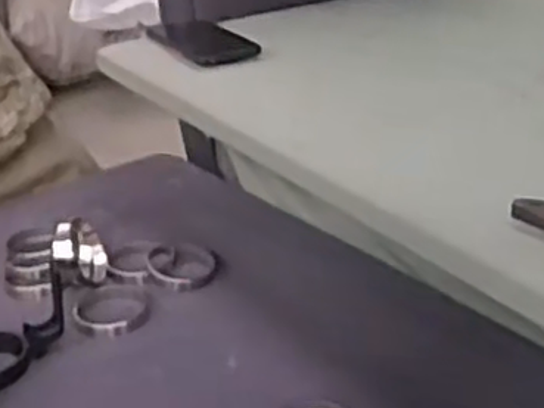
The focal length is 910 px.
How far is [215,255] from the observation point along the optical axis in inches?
37.54

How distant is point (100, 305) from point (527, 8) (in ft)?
2.152

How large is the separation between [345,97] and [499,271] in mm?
311

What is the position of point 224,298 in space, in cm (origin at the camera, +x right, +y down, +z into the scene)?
(-4.6, 9.2, 89.9)

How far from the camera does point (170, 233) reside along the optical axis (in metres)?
1.023

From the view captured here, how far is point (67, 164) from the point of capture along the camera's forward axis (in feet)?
3.948

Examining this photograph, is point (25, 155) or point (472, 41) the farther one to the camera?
point (25, 155)

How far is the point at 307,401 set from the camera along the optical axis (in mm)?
751

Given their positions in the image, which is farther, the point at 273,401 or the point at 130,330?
the point at 130,330

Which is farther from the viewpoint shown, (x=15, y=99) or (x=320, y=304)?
(x=15, y=99)

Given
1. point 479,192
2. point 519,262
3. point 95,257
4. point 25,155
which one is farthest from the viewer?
point 25,155

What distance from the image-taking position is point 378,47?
973 millimetres

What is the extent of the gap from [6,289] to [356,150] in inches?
16.26

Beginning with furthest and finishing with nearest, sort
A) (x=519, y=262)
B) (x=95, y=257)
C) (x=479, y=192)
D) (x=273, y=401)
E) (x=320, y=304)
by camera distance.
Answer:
(x=95, y=257) → (x=320, y=304) → (x=273, y=401) → (x=479, y=192) → (x=519, y=262)

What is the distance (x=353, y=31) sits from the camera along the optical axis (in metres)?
1.013

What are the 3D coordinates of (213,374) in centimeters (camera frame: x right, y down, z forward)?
(-5.1, 14.9, 80.5)

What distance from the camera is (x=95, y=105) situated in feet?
8.496

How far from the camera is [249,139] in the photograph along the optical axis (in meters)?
0.812

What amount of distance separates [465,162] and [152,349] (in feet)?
1.109

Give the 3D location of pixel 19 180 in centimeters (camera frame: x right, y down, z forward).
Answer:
(-30.9, -2.9, 115.2)

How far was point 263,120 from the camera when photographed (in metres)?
0.831

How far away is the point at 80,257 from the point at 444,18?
20.42 inches

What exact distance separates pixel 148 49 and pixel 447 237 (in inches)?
19.87
